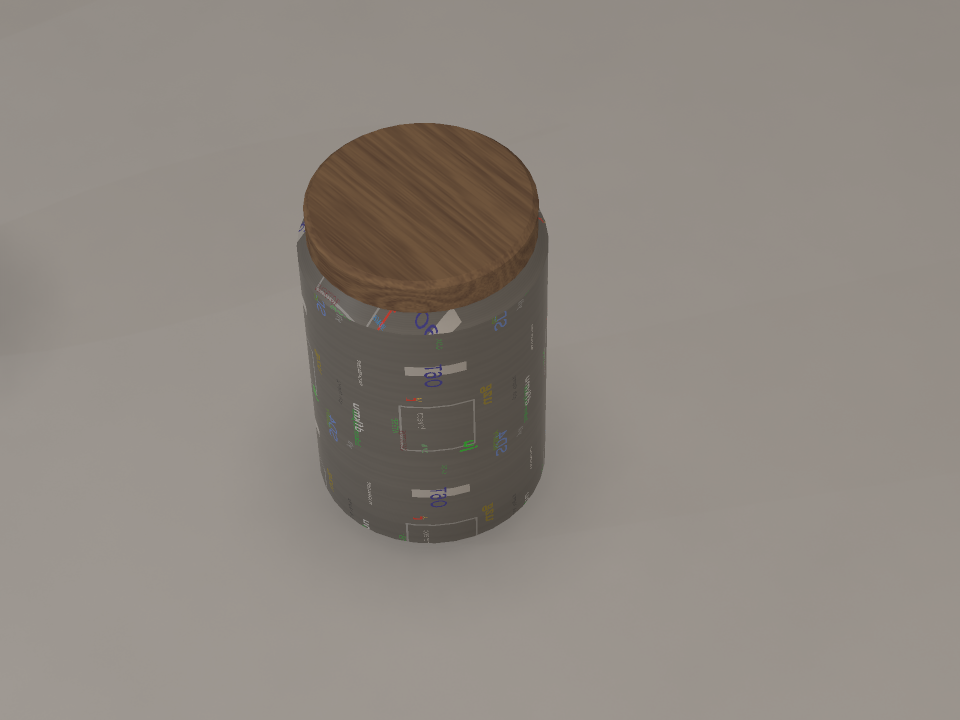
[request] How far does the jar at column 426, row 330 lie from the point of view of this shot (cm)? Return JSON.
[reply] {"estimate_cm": 71.9}
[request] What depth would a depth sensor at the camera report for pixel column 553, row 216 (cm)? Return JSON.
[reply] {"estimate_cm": 92.3}
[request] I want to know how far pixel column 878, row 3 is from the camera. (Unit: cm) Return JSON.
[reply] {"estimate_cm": 101.1}
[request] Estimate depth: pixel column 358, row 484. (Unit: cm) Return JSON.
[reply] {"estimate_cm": 79.2}
